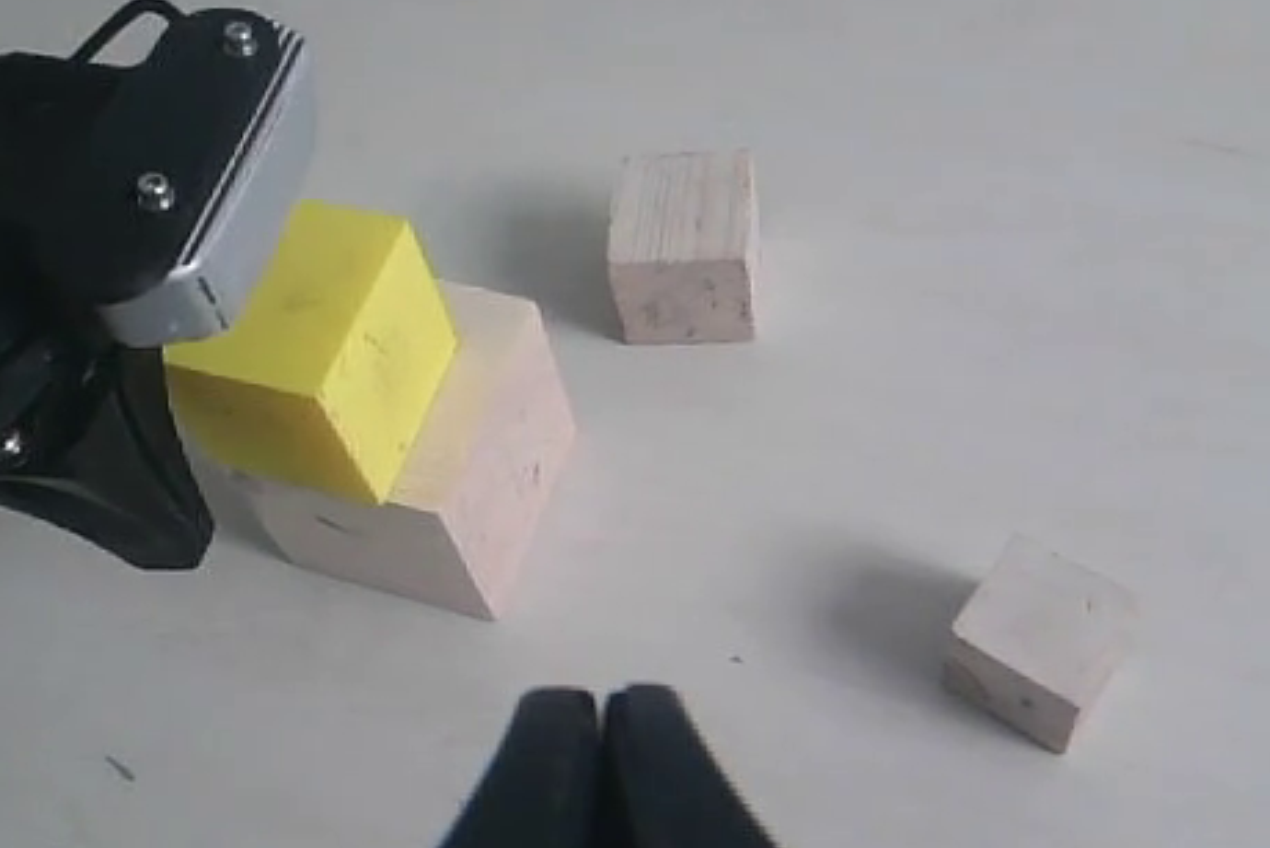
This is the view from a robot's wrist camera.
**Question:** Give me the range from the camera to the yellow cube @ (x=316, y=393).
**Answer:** 13.8 inches, roughly.

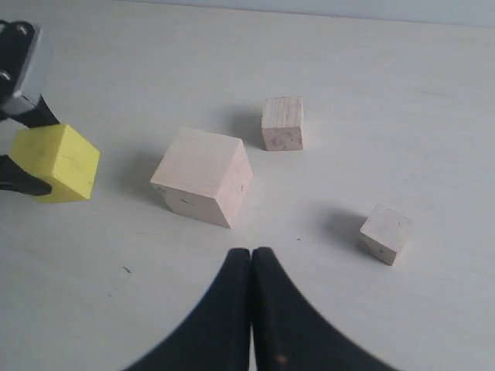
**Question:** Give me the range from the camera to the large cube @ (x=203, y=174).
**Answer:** 16.1 inches, roughly.

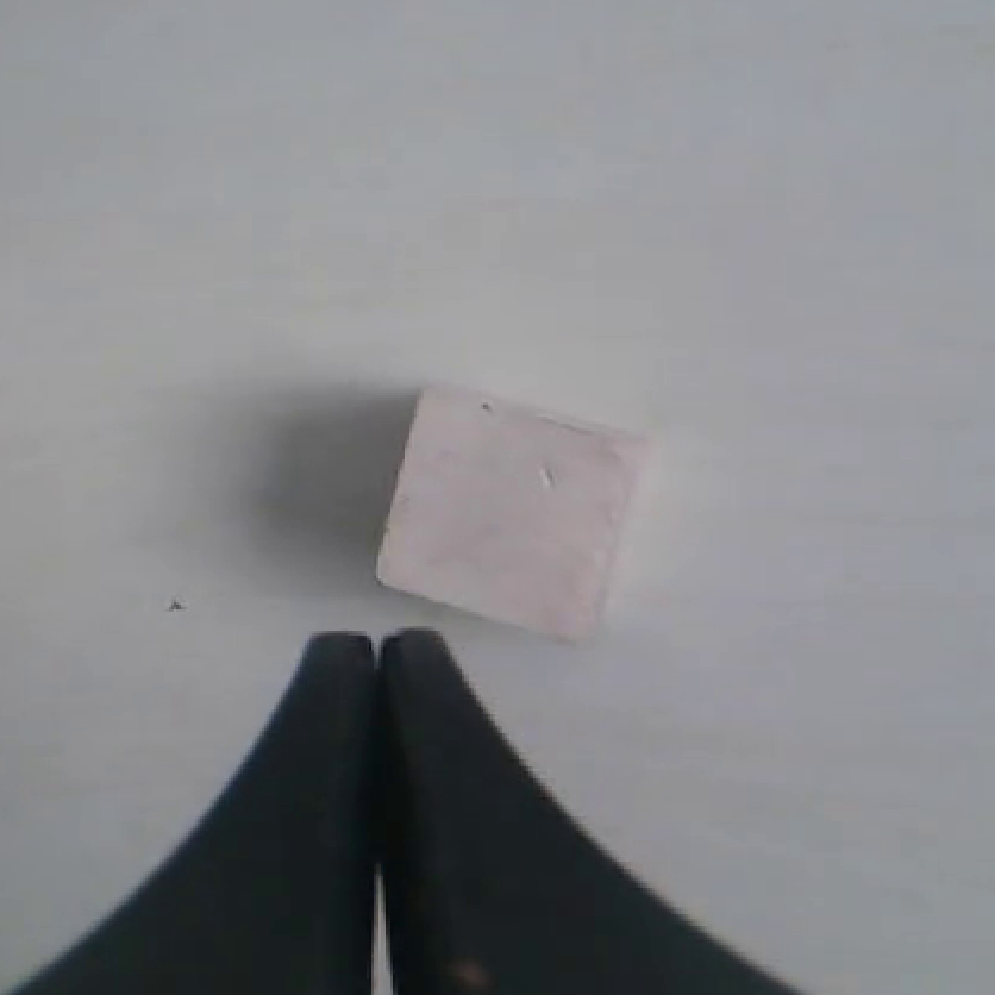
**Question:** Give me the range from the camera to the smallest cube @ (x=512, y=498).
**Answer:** 8.4 inches, roughly.

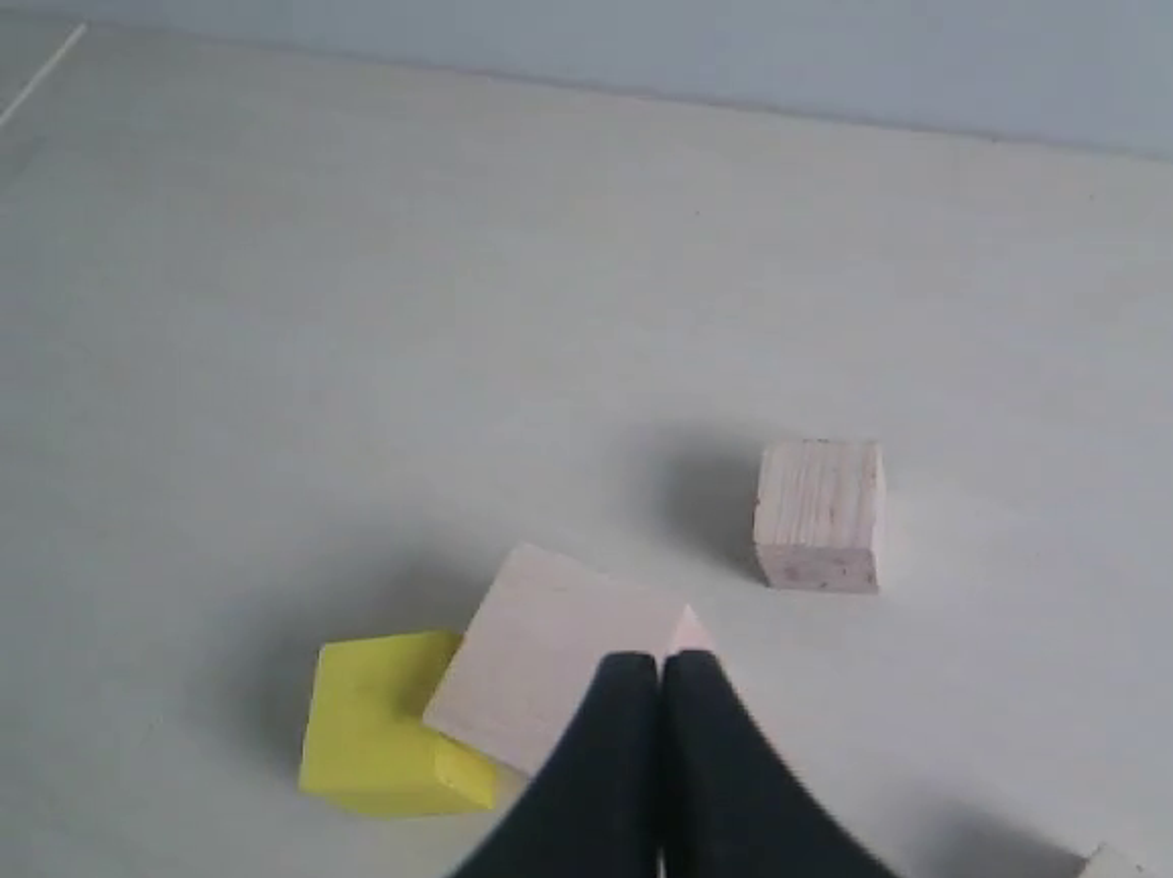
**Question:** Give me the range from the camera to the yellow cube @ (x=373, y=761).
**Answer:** 15.8 inches, roughly.

